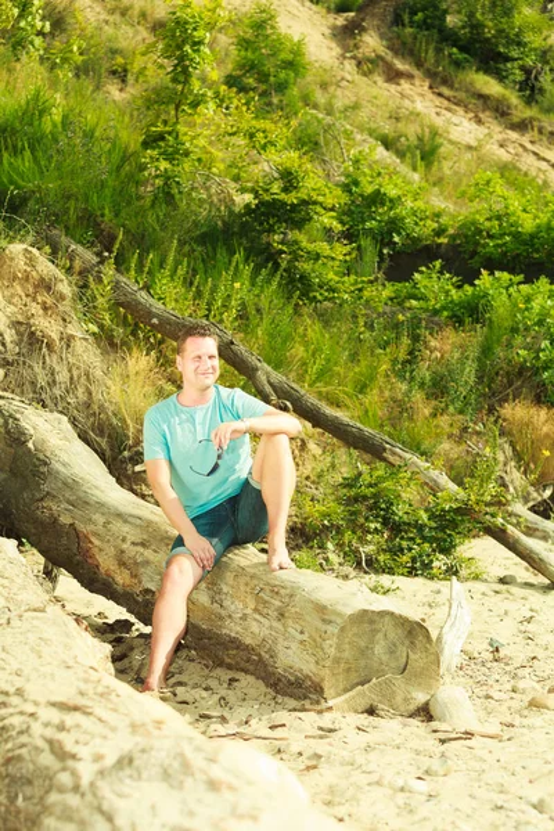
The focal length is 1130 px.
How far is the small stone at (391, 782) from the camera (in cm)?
370.1
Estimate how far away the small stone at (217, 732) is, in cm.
439.8
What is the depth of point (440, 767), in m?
3.861
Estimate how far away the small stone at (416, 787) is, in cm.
365.0
